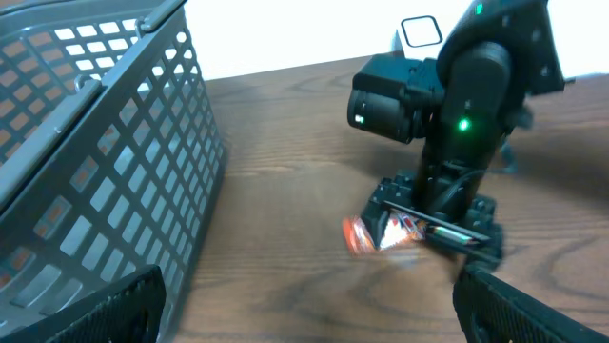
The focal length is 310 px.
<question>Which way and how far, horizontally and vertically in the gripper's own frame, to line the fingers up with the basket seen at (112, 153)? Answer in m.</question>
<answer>Left by 0.151 m; down by 0.021 m.</answer>
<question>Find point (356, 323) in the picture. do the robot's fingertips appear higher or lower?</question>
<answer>Higher.</answer>
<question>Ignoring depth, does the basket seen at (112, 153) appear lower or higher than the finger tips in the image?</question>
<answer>Higher.</answer>
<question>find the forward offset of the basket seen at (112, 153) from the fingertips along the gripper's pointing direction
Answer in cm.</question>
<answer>15.0 cm.</answer>
